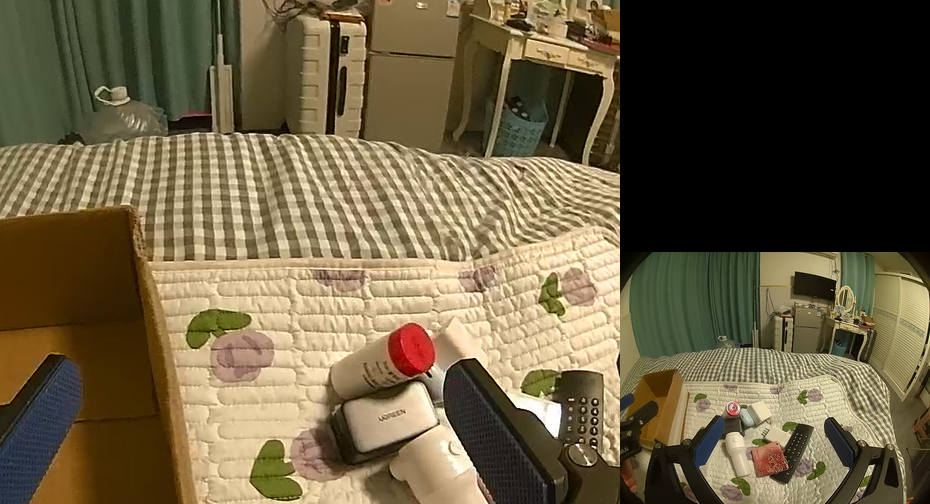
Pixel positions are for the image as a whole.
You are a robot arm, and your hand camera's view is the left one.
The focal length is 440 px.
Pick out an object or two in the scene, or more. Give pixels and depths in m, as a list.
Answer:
- black-and-white power bank [384,421]: 0.280 m

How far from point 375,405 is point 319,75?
1589mm

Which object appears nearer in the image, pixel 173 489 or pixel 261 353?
pixel 173 489

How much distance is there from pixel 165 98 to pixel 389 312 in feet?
6.727

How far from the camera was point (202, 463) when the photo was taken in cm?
26.2

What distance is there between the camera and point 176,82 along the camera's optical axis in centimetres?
202.5

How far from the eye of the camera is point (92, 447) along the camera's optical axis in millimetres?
243

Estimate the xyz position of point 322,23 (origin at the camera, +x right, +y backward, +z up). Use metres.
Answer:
(0.064, -1.525, 0.863)

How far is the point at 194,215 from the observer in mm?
399

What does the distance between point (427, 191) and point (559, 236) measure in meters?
0.159

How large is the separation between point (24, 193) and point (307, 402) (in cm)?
37.5

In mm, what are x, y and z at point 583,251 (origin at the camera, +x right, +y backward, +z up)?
(291, -404, -2)

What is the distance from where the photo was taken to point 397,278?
1.208 ft

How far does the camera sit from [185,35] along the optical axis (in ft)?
6.237

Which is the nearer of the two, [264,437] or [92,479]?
[92,479]

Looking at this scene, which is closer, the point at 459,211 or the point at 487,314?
the point at 487,314

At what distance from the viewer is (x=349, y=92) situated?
1.724 metres

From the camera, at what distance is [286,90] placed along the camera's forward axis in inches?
82.30
